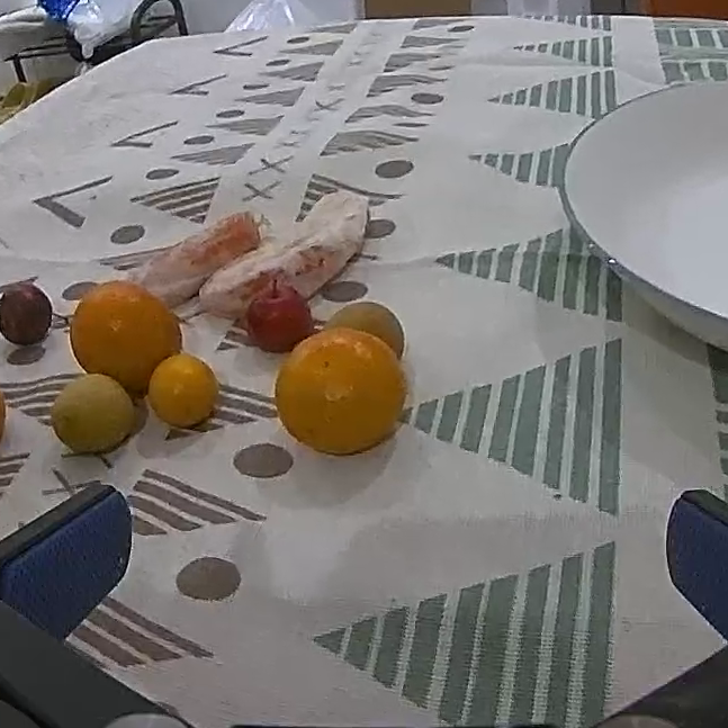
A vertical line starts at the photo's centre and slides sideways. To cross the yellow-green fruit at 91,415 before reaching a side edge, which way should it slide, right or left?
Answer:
Left.
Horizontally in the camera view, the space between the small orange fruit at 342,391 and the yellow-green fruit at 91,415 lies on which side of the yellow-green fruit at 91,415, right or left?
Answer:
Right.
